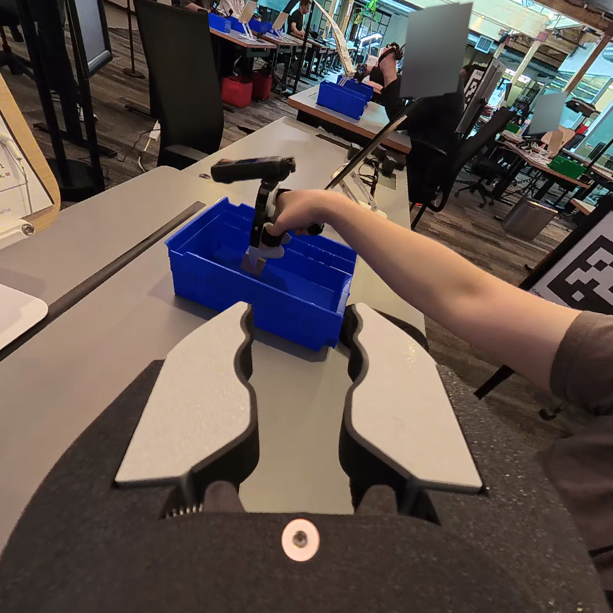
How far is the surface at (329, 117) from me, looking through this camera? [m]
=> That's 1.791 metres.
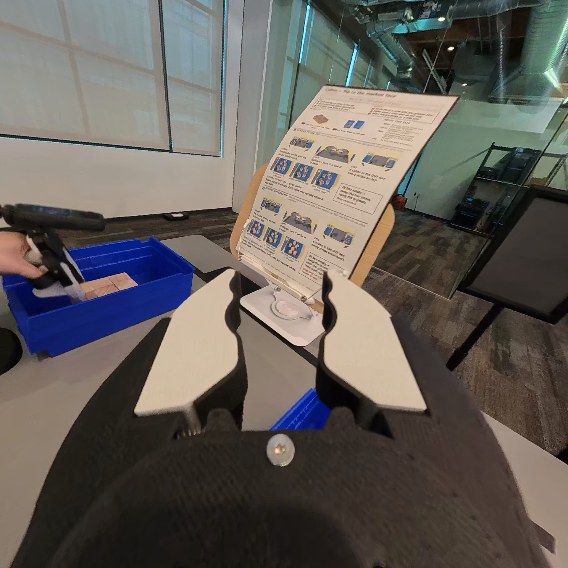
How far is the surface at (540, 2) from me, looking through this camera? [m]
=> That's 2.498 metres.
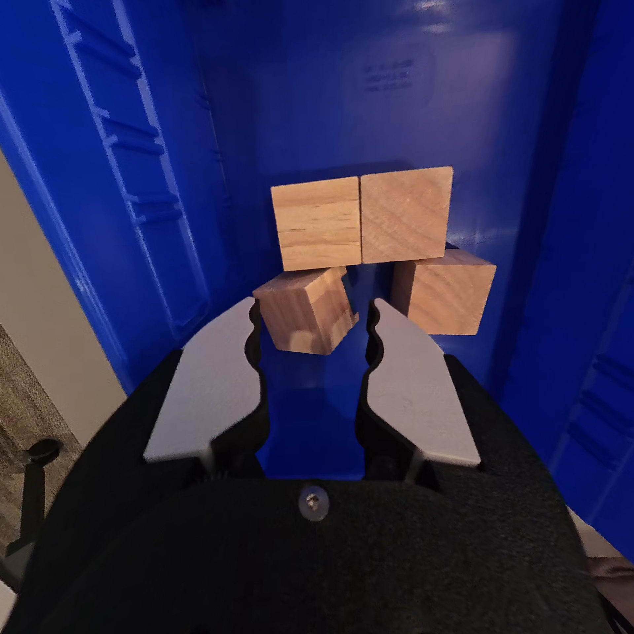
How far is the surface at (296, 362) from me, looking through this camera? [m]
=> That's 0.202 metres.
